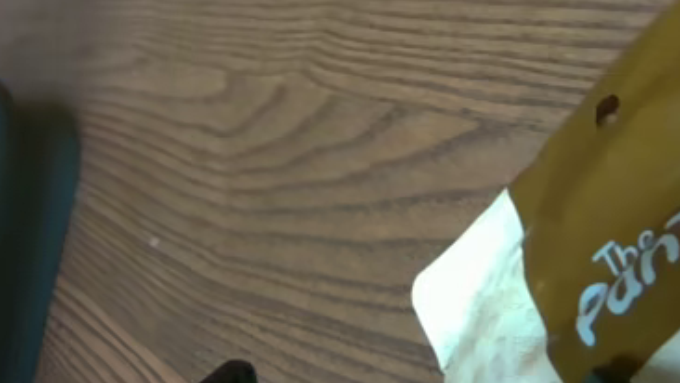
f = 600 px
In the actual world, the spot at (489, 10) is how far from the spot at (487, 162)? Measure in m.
0.046
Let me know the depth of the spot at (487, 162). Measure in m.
0.164
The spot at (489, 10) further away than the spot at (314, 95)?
nope
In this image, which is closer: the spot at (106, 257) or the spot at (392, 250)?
spot at (392, 250)
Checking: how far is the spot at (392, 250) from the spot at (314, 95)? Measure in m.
0.068
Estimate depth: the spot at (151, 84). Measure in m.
0.308
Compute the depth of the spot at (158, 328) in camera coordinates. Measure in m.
0.271
